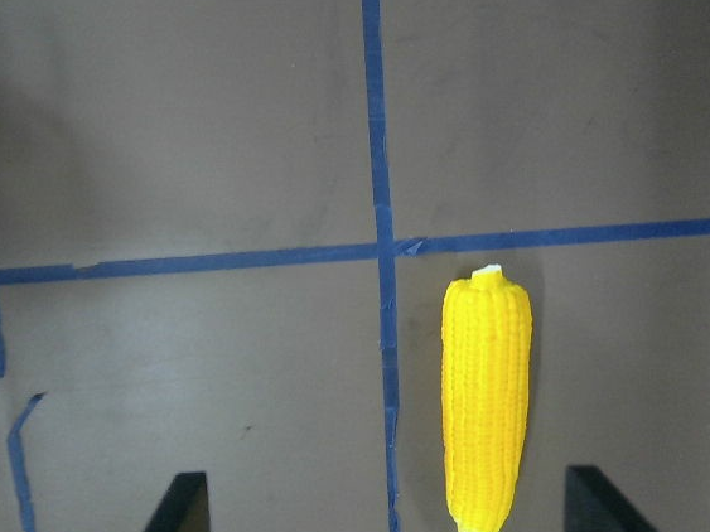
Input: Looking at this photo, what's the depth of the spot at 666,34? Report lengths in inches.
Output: 13.3
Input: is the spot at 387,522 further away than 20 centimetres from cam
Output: Yes.
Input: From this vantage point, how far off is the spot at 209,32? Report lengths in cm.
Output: 32.8
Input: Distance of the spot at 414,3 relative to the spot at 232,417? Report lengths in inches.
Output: 10.7
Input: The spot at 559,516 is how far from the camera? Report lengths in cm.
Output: 39.1
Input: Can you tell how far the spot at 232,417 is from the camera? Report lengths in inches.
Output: 14.6
